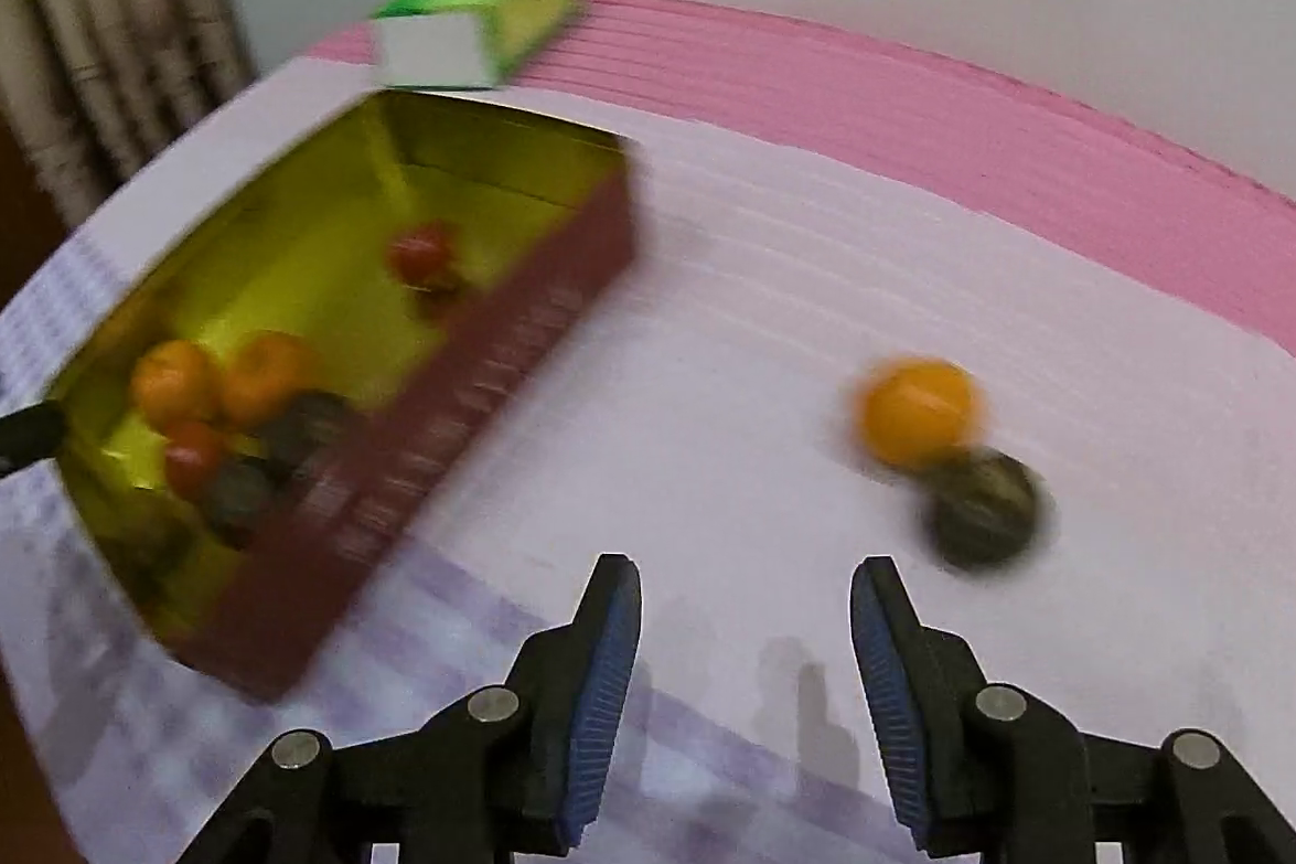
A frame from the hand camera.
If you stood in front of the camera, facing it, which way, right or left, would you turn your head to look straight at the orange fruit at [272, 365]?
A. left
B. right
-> B
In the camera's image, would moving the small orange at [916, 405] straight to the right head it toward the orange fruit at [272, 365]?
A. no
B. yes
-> A
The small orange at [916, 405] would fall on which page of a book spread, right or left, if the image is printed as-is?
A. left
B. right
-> B
